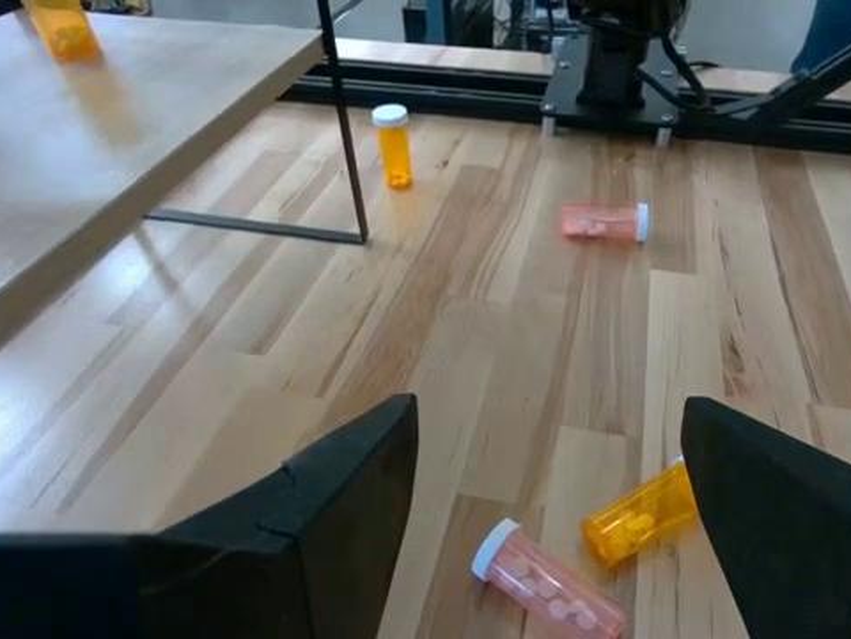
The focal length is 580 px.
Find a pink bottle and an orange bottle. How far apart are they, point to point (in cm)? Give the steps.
Pink bottle: at (548, 583), depth ≈ 23.7 cm
Orange bottle: at (642, 515), depth ≈ 26.2 cm
Offset in the image plane ≈ 4.9 cm
Depth offset = 26.2 − 23.7 = 2.5 cm
Distance = √(offset in the image plane² + depth offset²) = √(4.9² + 2.5²) = 5.5 cm
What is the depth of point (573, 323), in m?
0.37
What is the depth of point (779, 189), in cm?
48.1
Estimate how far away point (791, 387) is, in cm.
32.9
